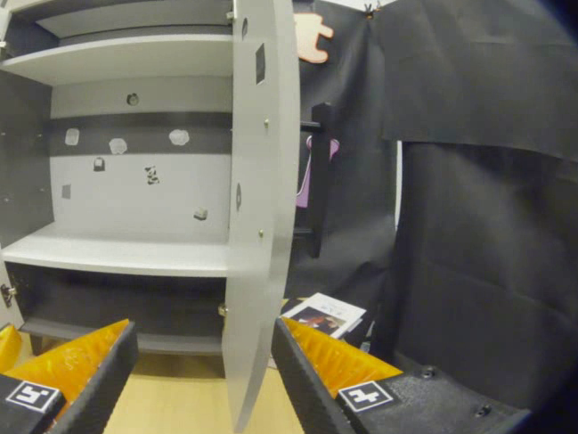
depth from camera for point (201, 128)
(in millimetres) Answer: Roughly 655mm.
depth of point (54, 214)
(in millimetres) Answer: Roughly 577mm.
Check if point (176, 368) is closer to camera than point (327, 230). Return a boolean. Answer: True
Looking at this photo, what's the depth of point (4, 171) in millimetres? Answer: Roughly 343mm.
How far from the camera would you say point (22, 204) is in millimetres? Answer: Roughly 424mm.
